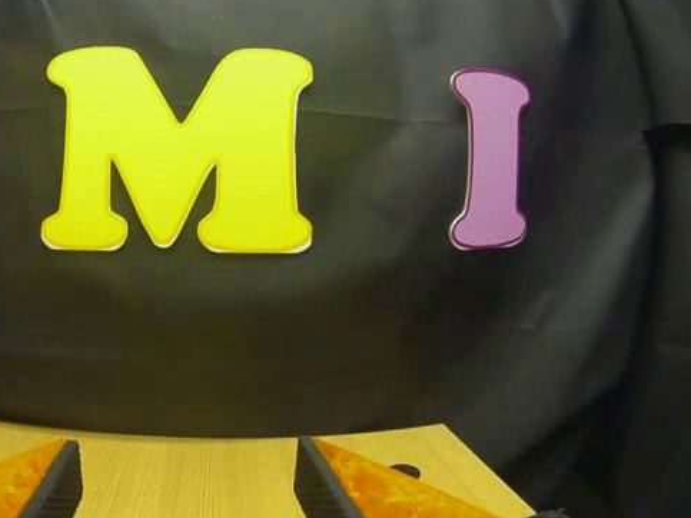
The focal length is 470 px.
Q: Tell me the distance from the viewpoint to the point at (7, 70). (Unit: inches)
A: 17.8 inches
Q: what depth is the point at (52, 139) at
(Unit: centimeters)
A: 48.3 centimeters
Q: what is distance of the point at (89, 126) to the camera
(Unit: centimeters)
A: 49.4 centimeters
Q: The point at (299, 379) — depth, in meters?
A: 0.635 meters
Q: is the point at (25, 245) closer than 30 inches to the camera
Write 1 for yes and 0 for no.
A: 1
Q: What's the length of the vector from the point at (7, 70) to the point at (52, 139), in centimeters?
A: 14.8 centimeters
